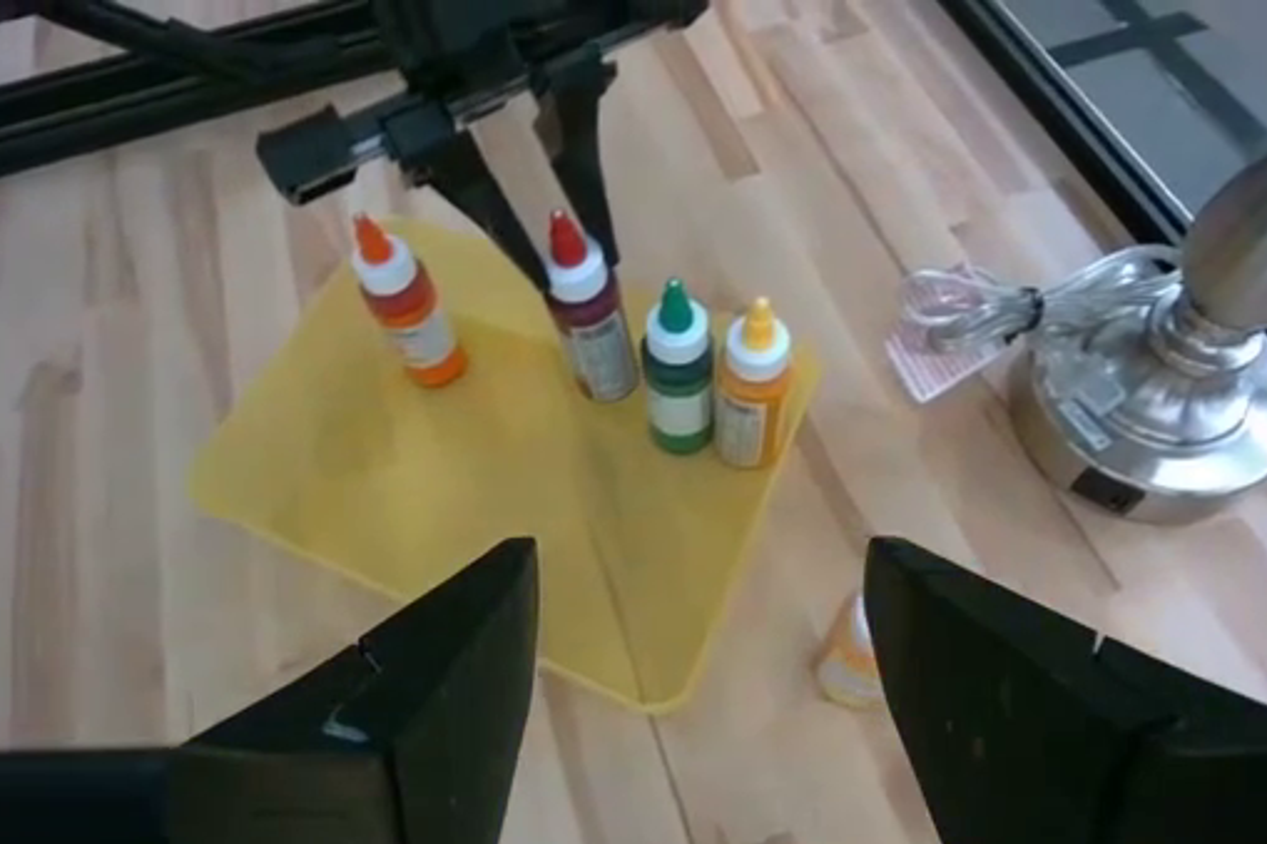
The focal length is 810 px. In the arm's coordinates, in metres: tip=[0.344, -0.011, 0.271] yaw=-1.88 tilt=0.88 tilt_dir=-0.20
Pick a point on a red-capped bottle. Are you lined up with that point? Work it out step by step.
Red-capped bottle: at (583, 287)
Where the gripper would land if it went straight down: (747, 803)
Offset right in the image: about -0.056 m
Offset up in the image: about 0.189 m
Image right, in the arm's axes = (cos(yaw), sin(yaw)) = (cos(-1.88), sin(-1.88)) = (-0.304, -0.953)
Image up, in the arm's axes = (-sin(yaw), cos(yaw)) = (0.953, -0.304)
Move = offset right * image right + offset up * image up = -0.056 * (-0.304, -0.953) + 0.189 * (0.953, -0.304) = (0.197, -0.004) m
Target = tip + move = (0.344, -0.011) + (0.197, -0.004) = (0.541, -0.015) m
Length of the move = sqrt(0.197^2 + (-0.004)^2) = 0.197 m
Lined up (within 0.02 m)? 0.197 >= 0.02, so no
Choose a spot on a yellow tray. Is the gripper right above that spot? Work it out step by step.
Yellow tray: at (374, 471)
Where the gripper would land if it went straight down: (747, 803)
Offset right in the image: about -0.193 m
Offset up in the image: about 0.166 m
Image right, in the arm's axes = (cos(yaw), sin(yaw)) = (cos(-1.88), sin(-1.88)) = (-0.304, -0.953)
Image up, in the arm's axes = (-sin(yaw), cos(yaw)) = (0.953, -0.304)
Move = offset right * image right + offset up * image up = -0.193 * (-0.304, -0.953) + 0.166 * (0.953, -0.304) = (0.217, 0.133) m
Target = tip + move = (0.344, -0.011) + (0.217, 0.133) = (0.561, 0.122) m
Length of the move = sqrt(0.217^2 + 0.133^2) = 0.255 m
Lined up (within 0.02 m)? 0.255 >= 0.02, so no
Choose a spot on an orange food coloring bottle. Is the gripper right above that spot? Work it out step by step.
Orange food coloring bottle: at (394, 282)
Where the gripper would land if it went straight down: (747, 803)
Offset right in the image: about -0.154 m
Offset up in the image: about 0.220 m
Image right, in the arm's axes = (cos(yaw), sin(yaw)) = (cos(-1.88), sin(-1.88)) = (-0.304, -0.953)
Image up, in the arm's axes = (-sin(yaw), cos(yaw)) = (0.953, -0.304)
Move = offset right * image right + offset up * image up = -0.154 * (-0.304, -0.953) + 0.220 * (0.953, -0.304) = (0.256, 0.080) m
Target = tip + move = (0.344, -0.011) + (0.256, 0.080) = (0.600, 0.069) m
Length of the move = sqrt(0.256^2 + 0.080^2) = 0.268 m
Lined up (within 0.02 m)? 0.268 >= 0.02, so no
